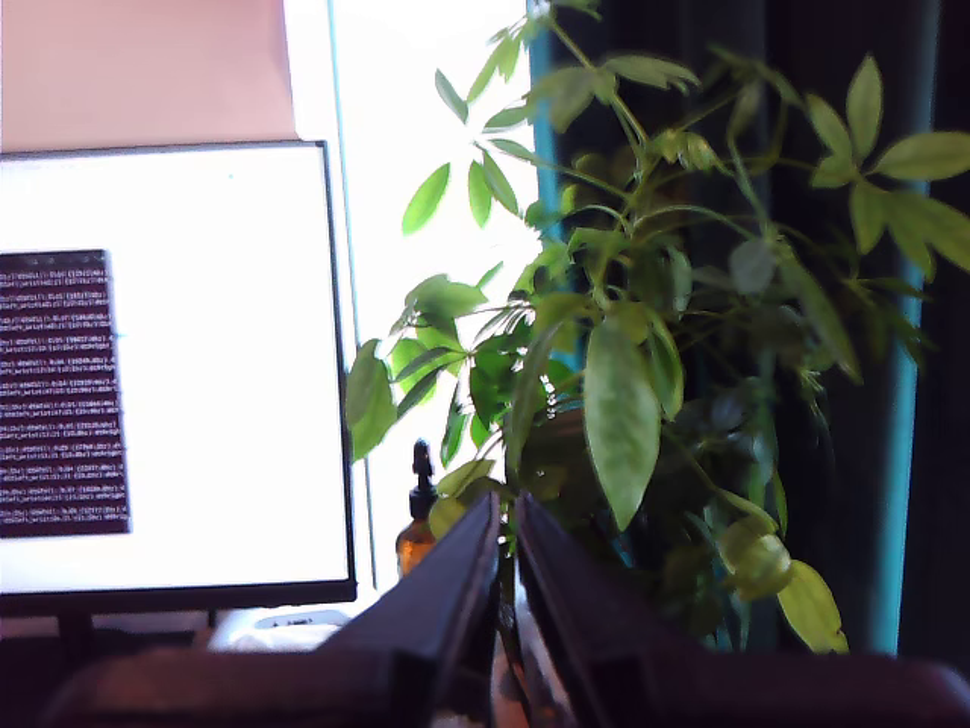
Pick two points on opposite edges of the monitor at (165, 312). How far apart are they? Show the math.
Physical span: about 32.5 cm
Endpoints: (158, 149), (178, 609)
Span in pixels = sqrt((178 - 158)^2 + (609 - 149)^2) = 460 px
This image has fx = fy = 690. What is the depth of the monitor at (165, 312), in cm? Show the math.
Distance = focal length * physical span / span in pixels = 690 * 32.5 / 460 = 48.8 cm
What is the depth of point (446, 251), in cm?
62.7
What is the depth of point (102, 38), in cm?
47.8
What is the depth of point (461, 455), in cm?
64.5
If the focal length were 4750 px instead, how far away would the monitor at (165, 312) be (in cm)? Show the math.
Distance = focal length * physical span / span in pixels = 4750 * 32.5 / 460 = 335.6 cm
